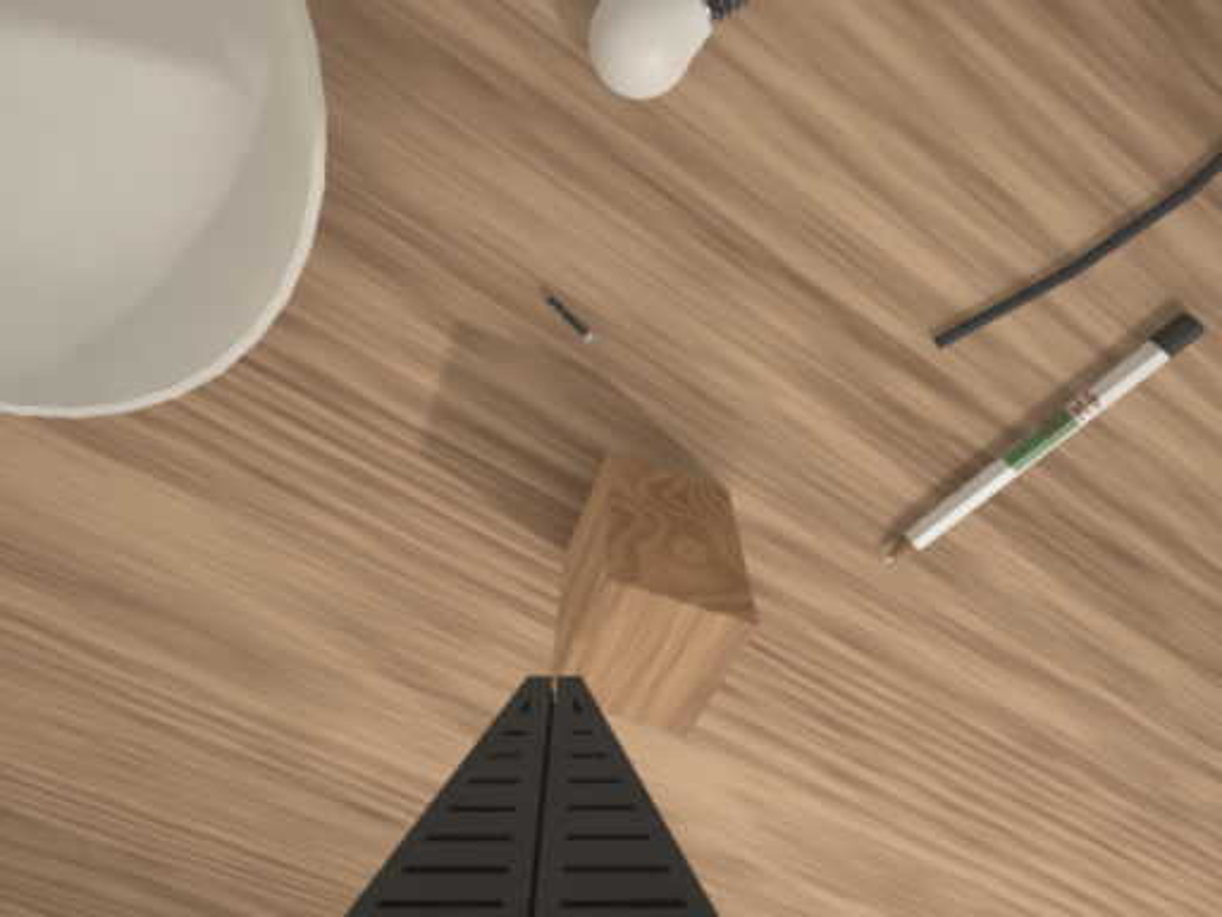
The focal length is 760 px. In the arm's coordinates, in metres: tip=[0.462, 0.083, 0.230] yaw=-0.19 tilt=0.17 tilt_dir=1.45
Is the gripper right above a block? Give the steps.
Block: at (652, 595)
Where the gripper would land: (586, 376)
Gap right in the image ≈ 0.020 m
Gap up in the image ≈ -0.033 m
Image right, in the arm's axes = (cos(yaw), sin(yaw)) = (cos(-0.19), sin(-0.19)) = (0.982, -0.189)
Image up, in the arm's axes = (-sin(yaw), cos(yaw)) = (0.189, 0.982)
Move = gap right × image right + gap up × image up = 0.020 × (0.982, -0.189) + (-0.033) × (0.189, 0.982) = (0.013, -0.036) m
New position = tip + move = (0.462, 0.083) + (0.013, -0.036) = (0.475, 0.047) m
Distance to move = √(0.013² + (-0.036)²) = 0.038 m
Lined up (within 0.02 m)? 0.038 ≥ 0.02, so no
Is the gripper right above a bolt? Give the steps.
Bolt: at (571, 321)
Where the gripper would land: (586, 376)
Gap right in the image ≈ -0.005 m
Gap up in the image ≈ 0.020 m
Image right, in the arm's axes = (cos(yaw), sin(yaw)) = (cos(-0.19), sin(-0.19)) = (0.982, -0.189)
Image up, in the arm's axes = (-sin(yaw), cos(yaw)) = (0.189, 0.982)
Move = gap right × image right + gap up × image up = -0.005 × (0.982, -0.189) + 0.020 × (0.189, 0.982) = (-0.001, 0.021) m
New position = tip + move = (0.462, 0.083) + (-0.001, 0.021) = (0.461, 0.104) m
Distance to move = √((-0.001)² + 0.021²) = 0.021 m
Lined up (within 0.02 m)? 0.021 ≥ 0.02, so no
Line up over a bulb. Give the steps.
Bulb: at (650, 41)
Where the gripper would land: (586, 376)
Gap right in the image ≈ 0.018 m
Gap up in the image ≈ 0.096 m
Image right, in the arm's axes = (cos(yaw), sin(yaw)) = (cos(-0.19), sin(-0.19)) = (0.982, -0.189)
Image up, in the arm's axes = (-sin(yaw), cos(yaw)) = (0.189, 0.982)
Move = gap right × image right + gap up × image up = 0.018 × (0.982, -0.189) + 0.096 × (0.189, 0.982) = (0.036, 0.091) m
New position = tip + move = (0.462, 0.083) + (0.036, 0.091) = (0.498, 0.174) m
Distance to move = √(0.036² + 0.091²) = 0.098 m
Lined up before moving (within 0.02 m)? 0.098 ≥ 0.02, so no
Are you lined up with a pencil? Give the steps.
Pencil: at (1051, 431)
Where the gripper would land: (586, 376)
Gap right in the image ≈ 0.151 m
Gap up in the image ≈ -0.016 m
Image right, in the arm's axes = (cos(yaw), sin(yaw)) = (cos(-0.19), sin(-0.19)) = (0.982, -0.189)
Image up, in the arm's axes = (-sin(yaw), cos(yaw)) = (0.189, 0.982)
Move = gap right × image right + gap up × image up = 0.151 × (0.982, -0.189) + (-0.016) × (0.189, 0.982) = (0.145, -0.044) m
New position = tip + move = (0.462, 0.083) + (0.145, -0.044) = (0.607, 0.039) m
Distance to move = √(0.145² + (-0.044)²) = 0.152 m
Lined up (within 0.02 m)? 0.152 ≥ 0.02, so no
